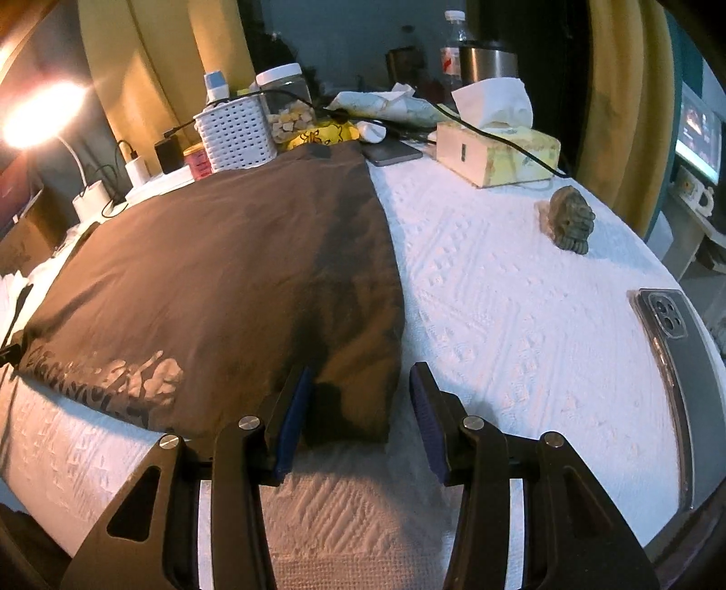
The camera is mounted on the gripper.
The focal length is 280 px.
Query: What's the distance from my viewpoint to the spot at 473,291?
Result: Roughly 6.1 in.
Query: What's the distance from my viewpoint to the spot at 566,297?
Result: Roughly 5.6 in.
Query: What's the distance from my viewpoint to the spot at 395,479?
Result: Roughly 3.7 in.
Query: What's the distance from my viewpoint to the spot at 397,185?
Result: Roughly 10.1 in.
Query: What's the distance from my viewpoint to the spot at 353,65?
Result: Roughly 20.1 in.
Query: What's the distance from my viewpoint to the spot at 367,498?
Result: Roughly 3.5 in.
